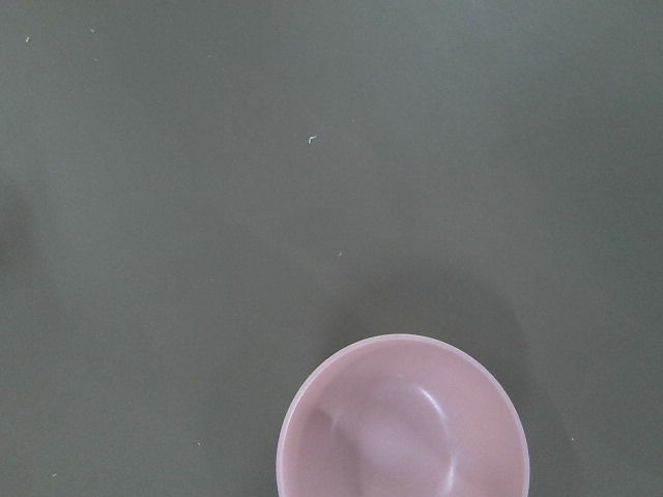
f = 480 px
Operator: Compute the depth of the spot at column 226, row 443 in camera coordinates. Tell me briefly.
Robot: The range from the camera to the spot at column 226, row 443 is 30.4 centimetres.
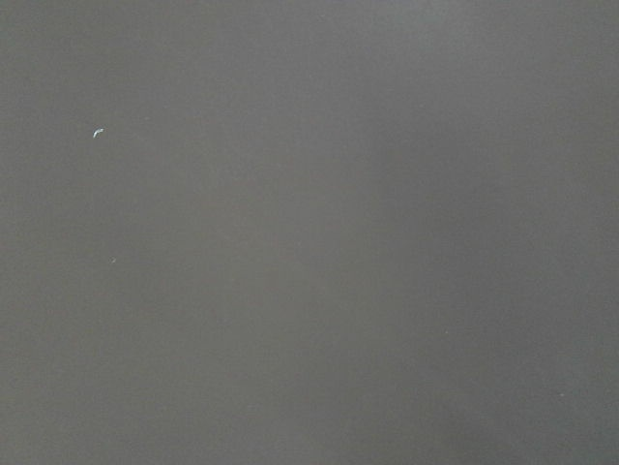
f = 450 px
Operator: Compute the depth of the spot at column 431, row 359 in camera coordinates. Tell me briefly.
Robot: The range from the camera to the spot at column 431, row 359 is 30.5 centimetres.
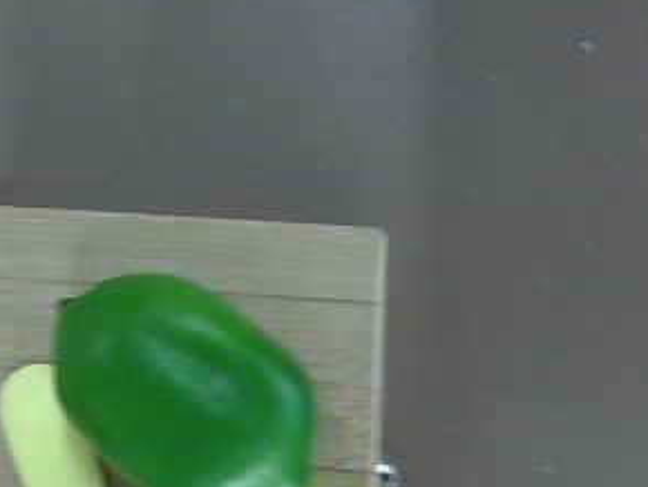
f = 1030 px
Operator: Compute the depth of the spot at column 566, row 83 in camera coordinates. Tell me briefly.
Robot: The range from the camera to the spot at column 566, row 83 is 30.0 centimetres.
